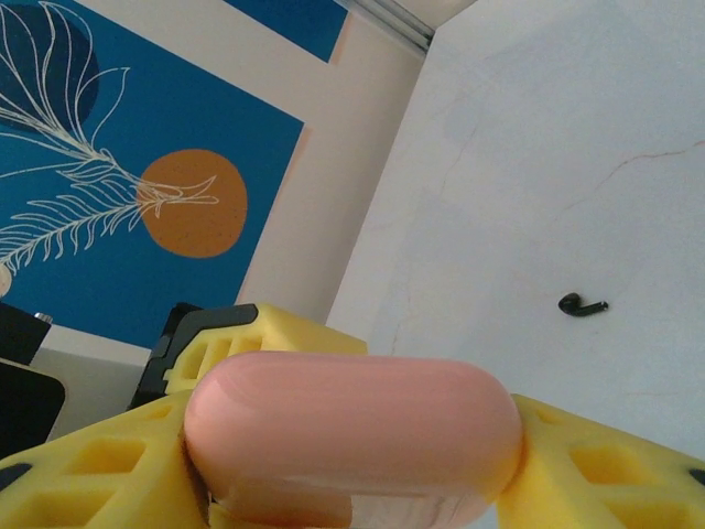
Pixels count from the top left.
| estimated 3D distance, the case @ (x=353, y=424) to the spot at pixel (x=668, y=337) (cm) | 26 |
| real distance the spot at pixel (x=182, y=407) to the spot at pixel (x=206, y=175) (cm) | 61 |
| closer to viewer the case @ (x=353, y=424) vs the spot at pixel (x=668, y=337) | case @ (x=353, y=424) |
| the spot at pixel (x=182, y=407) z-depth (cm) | 8 |
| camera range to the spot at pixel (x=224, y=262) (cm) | 67 |
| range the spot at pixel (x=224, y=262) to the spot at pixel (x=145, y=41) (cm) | 33 |
